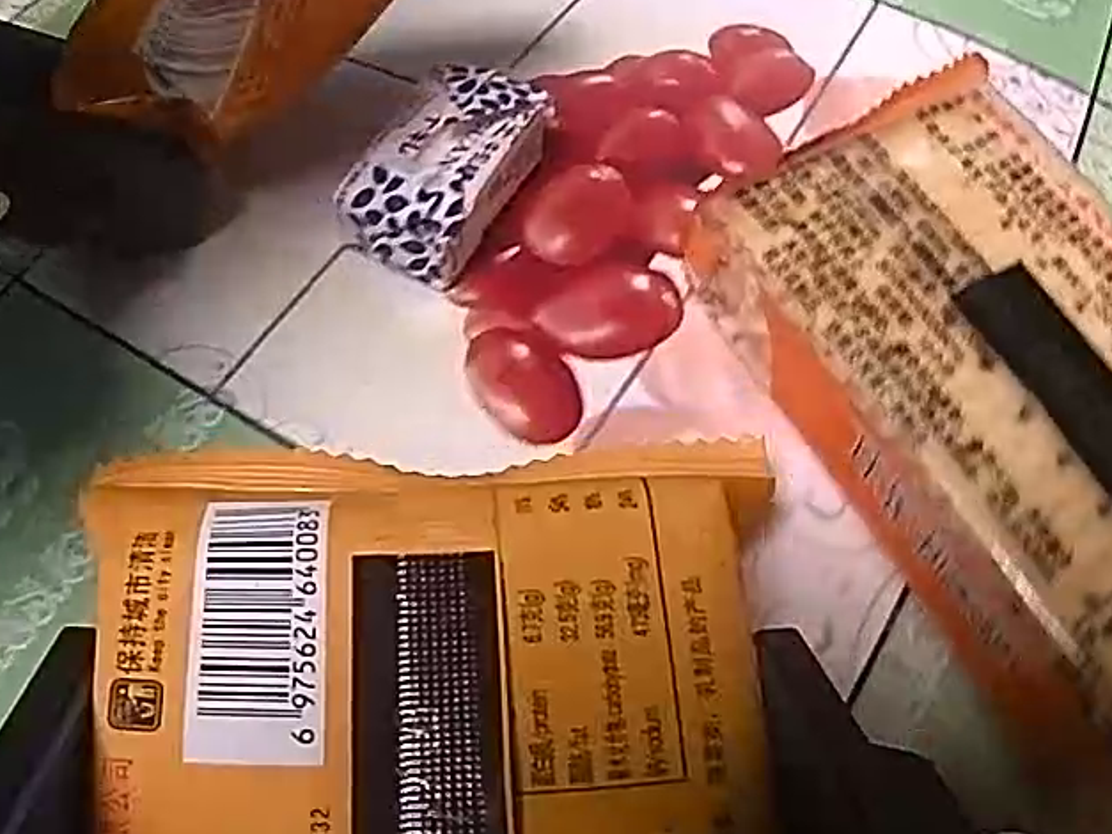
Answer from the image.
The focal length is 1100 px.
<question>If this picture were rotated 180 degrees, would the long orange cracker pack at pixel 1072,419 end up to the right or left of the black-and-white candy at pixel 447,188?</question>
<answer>left</answer>
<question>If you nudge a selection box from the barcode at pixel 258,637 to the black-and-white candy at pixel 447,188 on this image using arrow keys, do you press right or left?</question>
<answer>right</answer>
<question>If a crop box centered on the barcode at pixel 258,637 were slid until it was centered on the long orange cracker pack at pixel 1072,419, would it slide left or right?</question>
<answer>right</answer>
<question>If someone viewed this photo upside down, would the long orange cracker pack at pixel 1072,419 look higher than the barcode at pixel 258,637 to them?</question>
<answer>no</answer>
